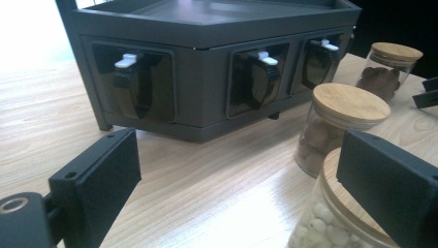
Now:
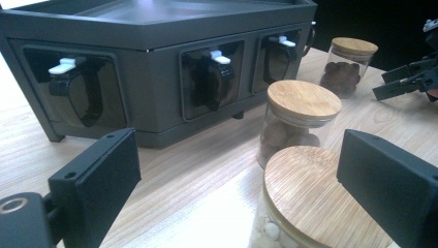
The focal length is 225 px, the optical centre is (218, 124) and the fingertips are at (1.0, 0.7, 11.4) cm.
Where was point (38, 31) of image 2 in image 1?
[106, 29]
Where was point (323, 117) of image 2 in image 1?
[372, 121]
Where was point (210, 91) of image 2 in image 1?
[252, 90]
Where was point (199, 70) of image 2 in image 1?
[245, 70]
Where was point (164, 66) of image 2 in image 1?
[216, 65]
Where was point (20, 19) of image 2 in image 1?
[92, 17]
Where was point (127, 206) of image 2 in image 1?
[173, 194]
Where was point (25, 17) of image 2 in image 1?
[96, 15]
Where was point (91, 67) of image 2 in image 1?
[149, 63]
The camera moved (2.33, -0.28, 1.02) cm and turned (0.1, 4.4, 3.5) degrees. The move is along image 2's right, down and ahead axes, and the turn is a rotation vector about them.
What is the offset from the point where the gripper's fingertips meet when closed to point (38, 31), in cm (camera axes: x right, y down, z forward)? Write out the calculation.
Match in image 1: (106, 29)
Lens distortion: small
Without the rotation = (106, 29) rotated by (-0.1, -4.4, -3.5) degrees = (78, 33)
Parallax in x = 78 - 38 = 40 px
Pixels from centre = 78 - 218 = -140 px
Depth = (focal length × move right - pixels from centre × move ahead) / parallax = (225 × 2.33 - (-140) × 1.02) / 40 = (524.25 - (-142.8)) / 40 = 667.05 / 40 = 16.7 cm
Right of the camera ≈ -13.5 cm
Down from the camera ≈ -7.0 cm
From the fingertips = (right, down, depth) - fingertips = (-13.5, -7.0, 16.7) - (1.0, 0.7, 11.4) = (-14.5, -7.7, 5.3) cm
Would closing now pinch that exact spot? no
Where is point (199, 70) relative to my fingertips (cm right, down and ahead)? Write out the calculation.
Match in image 1: (245, 70)
Lens distortion: small
Without the rotation = (245, 70) rotated by (-0.1, -4.4, -3.5) degrees = (224, 70)
Parallax in x = 224 - 199 = 25 px
Pixels from centre = 224 - 218 = 6 px
Depth = (focal length × move right - pixels from centre × move ahead) / parallax = (225 × 2.33 - 6 × 1.02) / 25 = (524.25 - 6.12) / 25 = 518.13 / 25 = 20.7 cm
Right of the camera = (x - centre x) × depth / focal length = (199 - 218) × 20.7 / 225 = -1.7 cm
Down from the camera = (y - centre y) × depth / focal length = (70 - 124) × 20.7 / 225 = -5.0 cm
From the fingertips = (right, down, depth) - fingertips = (-1.7, -5.0, 20.7) - (1.0, 0.7, 11.4) = (-2.7, -5.7, 9.3) cm
Would closing now pinch that exact spot? no
